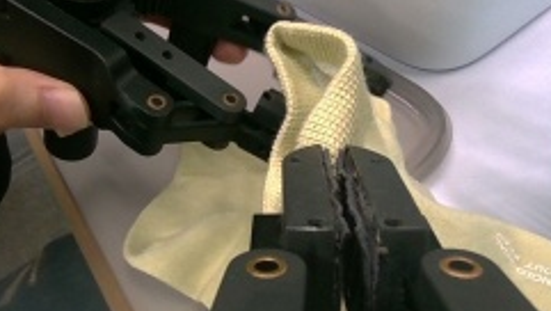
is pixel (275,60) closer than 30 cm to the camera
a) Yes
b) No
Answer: a
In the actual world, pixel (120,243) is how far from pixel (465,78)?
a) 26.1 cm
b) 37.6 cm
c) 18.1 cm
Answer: c
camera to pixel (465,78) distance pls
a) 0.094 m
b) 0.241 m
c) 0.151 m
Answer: b
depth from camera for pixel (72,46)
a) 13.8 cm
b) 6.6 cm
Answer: a
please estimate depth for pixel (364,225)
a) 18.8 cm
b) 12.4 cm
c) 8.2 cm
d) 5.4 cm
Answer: c
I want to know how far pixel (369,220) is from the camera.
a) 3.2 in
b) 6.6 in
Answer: a
